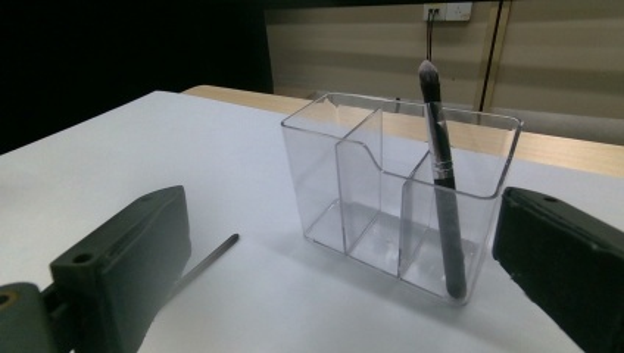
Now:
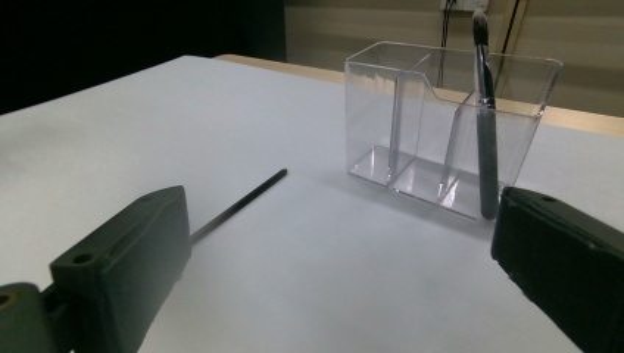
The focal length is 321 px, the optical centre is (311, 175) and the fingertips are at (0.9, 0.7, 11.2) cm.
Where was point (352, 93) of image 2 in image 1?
[295, 156]
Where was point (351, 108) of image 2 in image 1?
[295, 171]
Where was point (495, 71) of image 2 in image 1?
[452, 125]
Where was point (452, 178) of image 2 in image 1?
[414, 246]
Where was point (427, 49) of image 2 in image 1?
[380, 101]
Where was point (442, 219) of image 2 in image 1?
[404, 297]
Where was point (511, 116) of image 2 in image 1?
[463, 196]
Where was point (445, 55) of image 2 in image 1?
[399, 106]
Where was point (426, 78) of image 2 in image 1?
[368, 145]
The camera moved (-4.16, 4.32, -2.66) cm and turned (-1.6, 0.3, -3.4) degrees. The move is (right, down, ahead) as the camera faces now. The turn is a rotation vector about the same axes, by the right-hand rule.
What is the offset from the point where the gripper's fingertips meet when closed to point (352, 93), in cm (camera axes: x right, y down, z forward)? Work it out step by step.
Match in image 1: (295, 156)
Lens distortion: small
Without the rotation = (295, 156) rotated by (1.6, -0.3, 3.4) degrees = (295, 146)
Parallax in x = 295 - 352 = -57 px
Pixels from centre = 295 - 311 = -16 px
Depth = (focal length × move right - pixels from centre × move ahead) / parallax = (321 × (-4.16) - (-16) × (-2.66)) / (-57) = (-1335.36 - 42.56) / (-57) = -1377.92 / (-57) = 24.2 cm
Right of the camera = (x - centre x) × depth / focal length = (352 - 311) × 24.2 / 321 = 3.1 cm
Down from the camera = (y - centre y) × depth / focal length = (93 - 175) × 24.2 / 321 = -6.2 cm
Offset = (right, down, depth) - fingertips = (3.1, -6.2, 24.2) - (0.9, 0.7, 11.2) = (2.2, -6.9, 13.0) cm
If I closed now, would that point be between the fingertips? no
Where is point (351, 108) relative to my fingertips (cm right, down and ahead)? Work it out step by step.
Match in image 1: (295, 171)
Lens distortion: small
Without the rotation = (295, 171) rotated by (1.6, -0.3, 3.4) degrees = (294, 161)
Parallax in x = 294 - 351 = -57 px
Pixels from centre = 294 - 311 = -17 px
Depth = (focal length × move right - pixels from centre × move ahead) / parallax = (321 × (-4.16) - (-17) × (-2.66)) / (-57) = (-1335.36 - 45.22) / (-57) = -1380.58 / (-57) = 24.2 cm
Right of the camera = (x - centre x) × depth / focal length = (351 - 311) × 24.2 / 321 = 3.0 cm
Down from the camera = (y - centre y) × depth / focal length = (108 - 175) × 24.2 / 321 = -5.1 cm
Offset = (right, down, depth) - fingertips = (3.0, -5.1, 24.2) - (0.9, 0.7, 11.2) = (2.1, -5.8, 13.0) cm
If I closed now, would that point be between the fingertips? no
